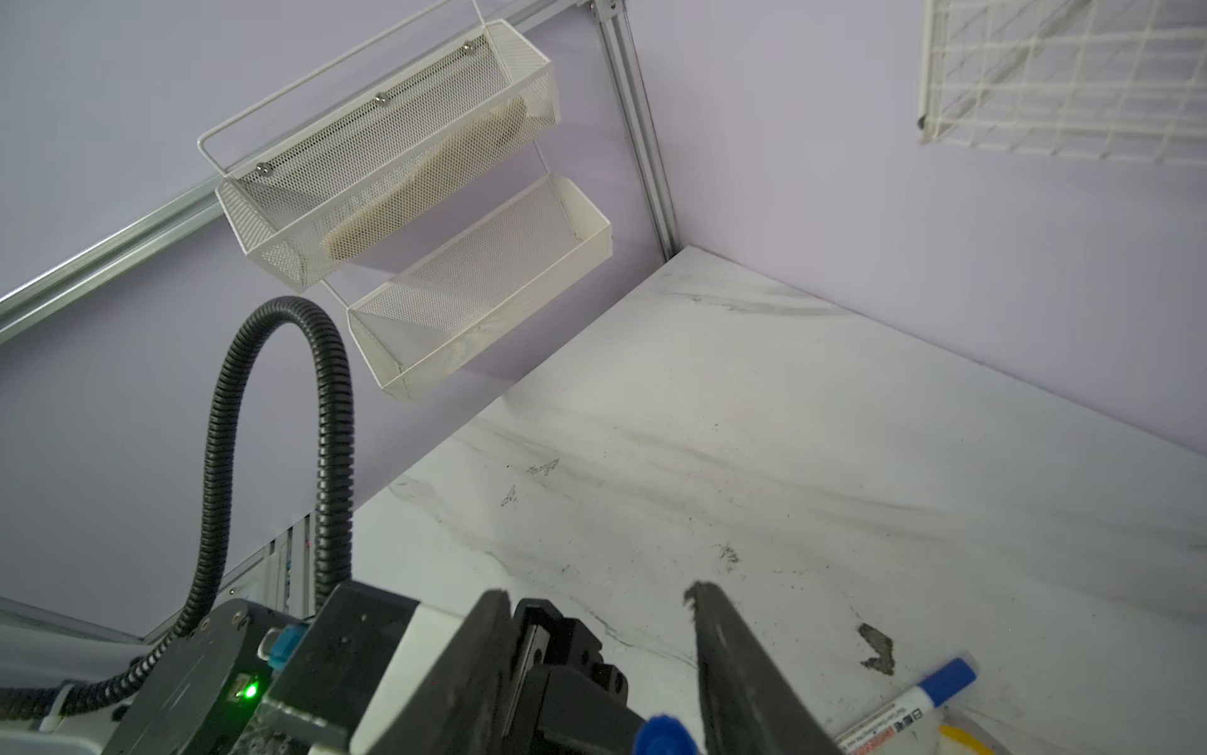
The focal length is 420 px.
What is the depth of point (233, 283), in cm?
48.9
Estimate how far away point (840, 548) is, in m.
0.366
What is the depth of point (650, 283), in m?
0.718
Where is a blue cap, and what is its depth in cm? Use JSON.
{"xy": [953, 677], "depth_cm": 28.4}
